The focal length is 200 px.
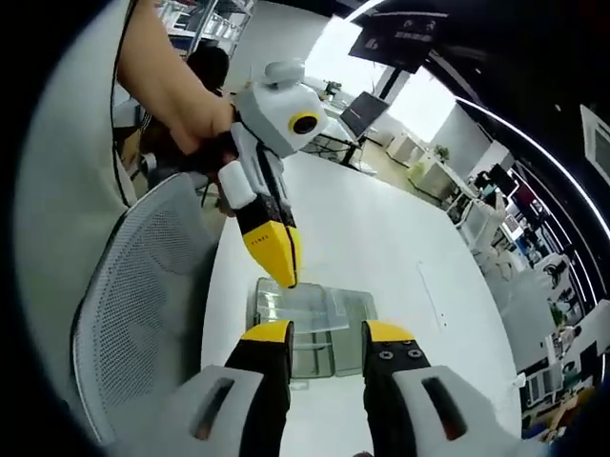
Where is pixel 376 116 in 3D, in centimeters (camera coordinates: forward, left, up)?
(77.4, -24.7, 51.5)

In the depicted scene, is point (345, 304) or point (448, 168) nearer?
point (345, 304)

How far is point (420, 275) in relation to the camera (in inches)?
22.51

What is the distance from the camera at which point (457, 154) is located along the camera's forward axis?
15.190ft

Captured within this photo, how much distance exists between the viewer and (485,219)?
5.267 ft

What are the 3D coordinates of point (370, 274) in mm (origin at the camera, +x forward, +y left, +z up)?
(484, -123, -108)

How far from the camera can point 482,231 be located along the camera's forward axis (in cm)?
161.8

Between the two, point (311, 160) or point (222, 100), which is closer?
point (222, 100)

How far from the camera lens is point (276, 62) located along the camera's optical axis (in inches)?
4.84

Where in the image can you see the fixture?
(315, 329)

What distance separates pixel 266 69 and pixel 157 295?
30.8cm

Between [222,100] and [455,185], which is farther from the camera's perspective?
[455,185]

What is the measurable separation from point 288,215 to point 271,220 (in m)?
0.042

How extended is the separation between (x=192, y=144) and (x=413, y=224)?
2.706ft

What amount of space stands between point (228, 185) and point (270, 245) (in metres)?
0.050

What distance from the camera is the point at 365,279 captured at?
0.466 metres

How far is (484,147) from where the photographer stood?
4324 millimetres

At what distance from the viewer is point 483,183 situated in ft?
10.401
